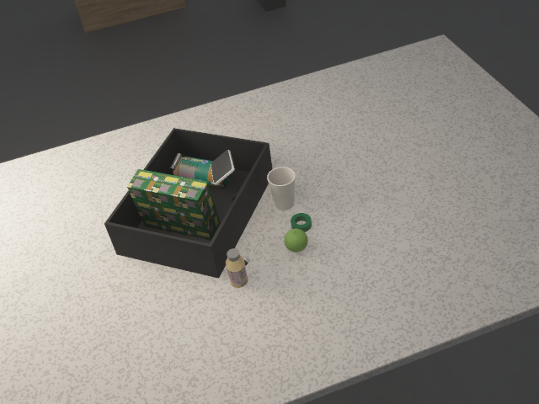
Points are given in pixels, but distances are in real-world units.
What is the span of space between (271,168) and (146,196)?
38.8cm

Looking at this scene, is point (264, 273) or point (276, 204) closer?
point (264, 273)

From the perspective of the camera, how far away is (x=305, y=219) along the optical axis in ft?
5.720

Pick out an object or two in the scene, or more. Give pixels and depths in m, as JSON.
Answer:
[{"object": "bottle", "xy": [236, 268], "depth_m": 1.563}, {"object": "box", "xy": [174, 204], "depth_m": 1.655}]

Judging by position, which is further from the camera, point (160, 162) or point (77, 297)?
point (160, 162)

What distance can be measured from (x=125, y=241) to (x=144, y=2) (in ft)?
9.920

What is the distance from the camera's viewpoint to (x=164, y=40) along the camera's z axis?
413.0cm

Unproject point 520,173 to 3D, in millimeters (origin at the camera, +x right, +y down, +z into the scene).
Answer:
(691, -78, 1798)

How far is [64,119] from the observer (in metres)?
3.620

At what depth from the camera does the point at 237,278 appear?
158.7 centimetres

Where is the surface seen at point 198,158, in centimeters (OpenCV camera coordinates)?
(-20.5, -12.5, 187.9)

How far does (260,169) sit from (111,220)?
1.382 feet

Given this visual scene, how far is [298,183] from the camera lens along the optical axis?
1861 mm

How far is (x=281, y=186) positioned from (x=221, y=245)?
0.765 feet

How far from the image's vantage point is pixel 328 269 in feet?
5.332

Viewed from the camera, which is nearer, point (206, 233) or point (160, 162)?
point (206, 233)

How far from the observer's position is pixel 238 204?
1679mm

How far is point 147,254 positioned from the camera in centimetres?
168.1
